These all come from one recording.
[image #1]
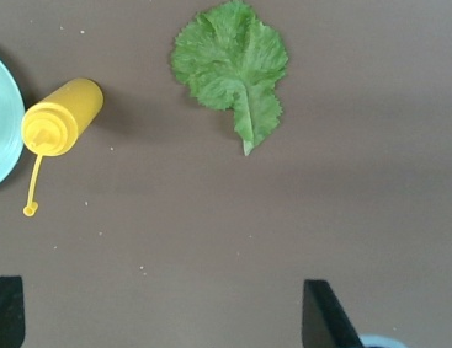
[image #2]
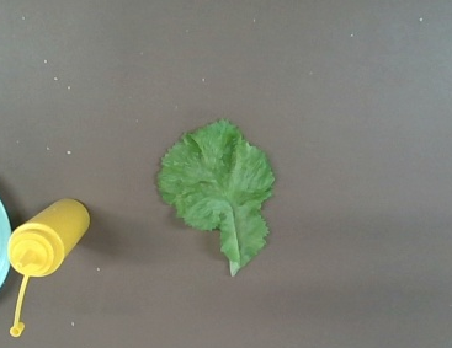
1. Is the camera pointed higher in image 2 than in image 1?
Yes
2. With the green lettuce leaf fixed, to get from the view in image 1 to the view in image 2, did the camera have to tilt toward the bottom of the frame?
No
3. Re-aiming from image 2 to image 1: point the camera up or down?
Down
